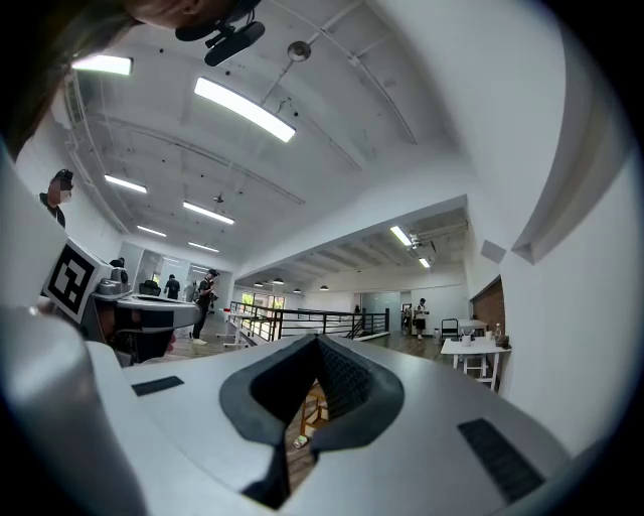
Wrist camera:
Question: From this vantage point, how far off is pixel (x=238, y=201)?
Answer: The z-distance from the camera to pixel (x=238, y=201) is 3.66 m.

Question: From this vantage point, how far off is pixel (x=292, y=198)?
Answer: The z-distance from the camera to pixel (x=292, y=198) is 3.15 m.

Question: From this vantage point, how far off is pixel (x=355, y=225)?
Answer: The z-distance from the camera to pixel (x=355, y=225) is 2.06 m.

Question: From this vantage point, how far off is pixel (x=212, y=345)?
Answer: The z-distance from the camera to pixel (x=212, y=345) is 2.71 m.

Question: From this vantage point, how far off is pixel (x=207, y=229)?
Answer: The z-distance from the camera to pixel (x=207, y=229) is 5.36 m.

